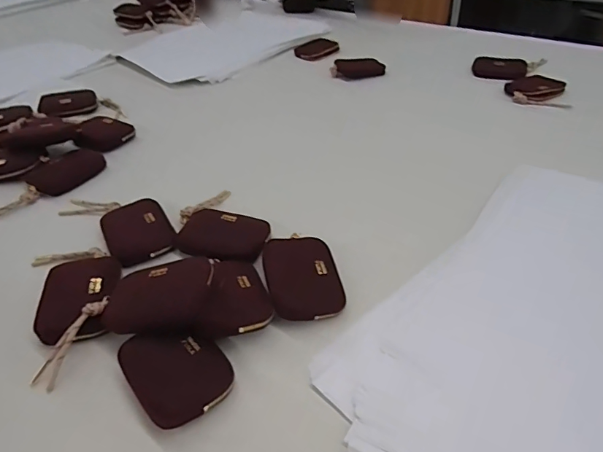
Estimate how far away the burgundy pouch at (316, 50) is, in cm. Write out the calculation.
Endpoints: (295, 56), (337, 42)
Real span ≈ 11.3 cm
Apparent span = √((337 − 295)² + (56 − 42)²) = 44 px
Focal length ≈ 440 px
Depth = focal length × real span / apparent span = 440 × 11.3 / 44 = 113.0 cm
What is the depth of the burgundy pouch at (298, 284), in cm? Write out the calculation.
Endpoints: (265, 280), (341, 281)
Real span ≈ 8.8 cm
Apparent span = √((341 − 265)² + (281 − 280)²) = 76 px
Depth = focal length × real span / apparent span = 440 × 8.8 / 76 = 50.9 cm
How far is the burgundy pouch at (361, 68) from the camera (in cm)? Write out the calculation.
Endpoints: (331, 69), (385, 68)
Real span ≈ 12.7 cm
Apparent span = √((385 − 331)² + (69 − 68)²) = 54 px
Depth = focal length × real span / apparent span = 440 × 12.7 / 54 = 103.5 cm
